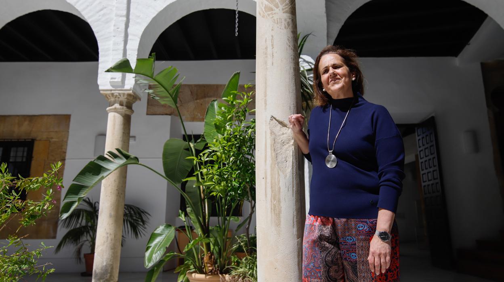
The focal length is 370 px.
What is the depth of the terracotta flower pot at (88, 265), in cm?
627.0
